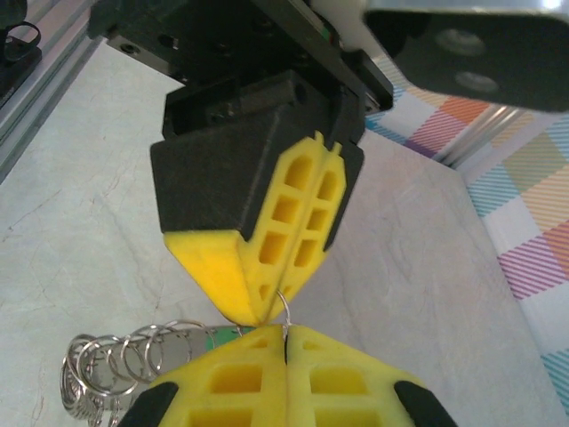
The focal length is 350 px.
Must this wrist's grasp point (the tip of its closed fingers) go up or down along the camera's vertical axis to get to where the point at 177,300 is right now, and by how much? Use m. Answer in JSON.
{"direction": "down", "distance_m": 0.041}

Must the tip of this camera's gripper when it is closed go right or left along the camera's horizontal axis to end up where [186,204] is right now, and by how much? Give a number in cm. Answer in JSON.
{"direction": "left", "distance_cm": 3.0}

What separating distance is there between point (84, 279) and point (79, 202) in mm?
77

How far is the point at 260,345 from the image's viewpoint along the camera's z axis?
81 mm

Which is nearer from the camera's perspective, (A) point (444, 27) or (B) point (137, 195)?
(A) point (444, 27)

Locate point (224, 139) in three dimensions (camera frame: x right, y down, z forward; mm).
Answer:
(-16, -22, 100)

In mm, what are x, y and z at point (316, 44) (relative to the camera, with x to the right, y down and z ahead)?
(11, -49, 101)

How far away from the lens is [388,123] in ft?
2.40

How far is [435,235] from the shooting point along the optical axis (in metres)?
0.57

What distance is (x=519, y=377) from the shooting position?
464 millimetres

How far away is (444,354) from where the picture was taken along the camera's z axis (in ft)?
1.40

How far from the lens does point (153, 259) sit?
32.1 cm

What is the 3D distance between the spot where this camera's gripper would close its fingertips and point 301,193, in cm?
4.5

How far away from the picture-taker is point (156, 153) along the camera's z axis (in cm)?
11.9

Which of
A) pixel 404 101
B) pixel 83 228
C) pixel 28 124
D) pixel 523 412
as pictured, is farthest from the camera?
pixel 404 101

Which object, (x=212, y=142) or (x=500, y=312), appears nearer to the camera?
(x=212, y=142)

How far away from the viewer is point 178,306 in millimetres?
307

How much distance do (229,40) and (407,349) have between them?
40.5cm

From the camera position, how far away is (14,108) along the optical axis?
1.108ft

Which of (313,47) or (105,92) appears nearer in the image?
(313,47)

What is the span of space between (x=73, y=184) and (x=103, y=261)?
0.277 ft

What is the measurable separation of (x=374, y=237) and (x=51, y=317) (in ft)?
1.27

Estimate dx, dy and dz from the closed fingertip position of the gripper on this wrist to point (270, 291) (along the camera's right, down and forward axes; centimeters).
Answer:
(-0.5, -1.1, 1.8)

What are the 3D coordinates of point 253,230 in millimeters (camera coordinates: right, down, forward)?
(-7, 4, 96)

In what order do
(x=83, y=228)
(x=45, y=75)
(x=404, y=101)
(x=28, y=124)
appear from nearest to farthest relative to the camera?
(x=83, y=228), (x=28, y=124), (x=45, y=75), (x=404, y=101)

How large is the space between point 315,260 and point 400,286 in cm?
36.9

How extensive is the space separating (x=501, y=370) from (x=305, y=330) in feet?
1.64
